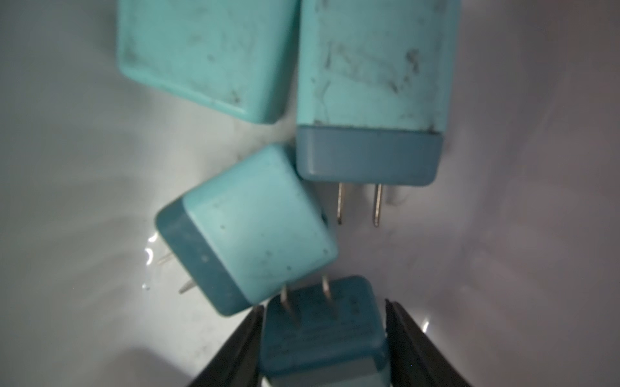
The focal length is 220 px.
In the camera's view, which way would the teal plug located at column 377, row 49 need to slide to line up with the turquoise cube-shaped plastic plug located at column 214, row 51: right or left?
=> left
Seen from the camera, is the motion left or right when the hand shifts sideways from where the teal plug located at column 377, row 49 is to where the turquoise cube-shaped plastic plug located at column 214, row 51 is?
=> left
